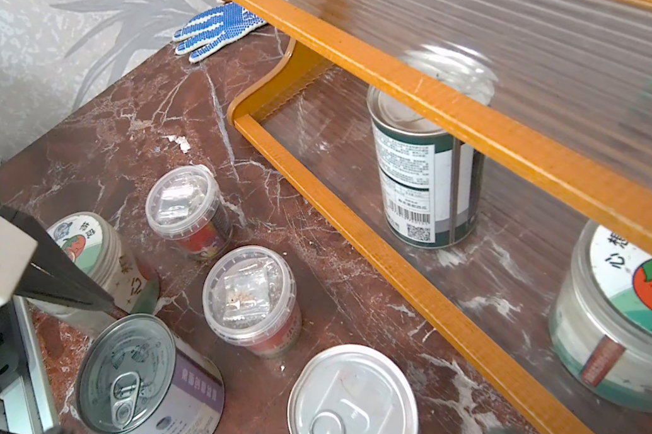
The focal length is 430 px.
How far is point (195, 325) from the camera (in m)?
0.385
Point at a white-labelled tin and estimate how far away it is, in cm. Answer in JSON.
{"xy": [151, 390], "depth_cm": 27.5}
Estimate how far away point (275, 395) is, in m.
0.329
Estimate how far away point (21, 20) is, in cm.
62.4
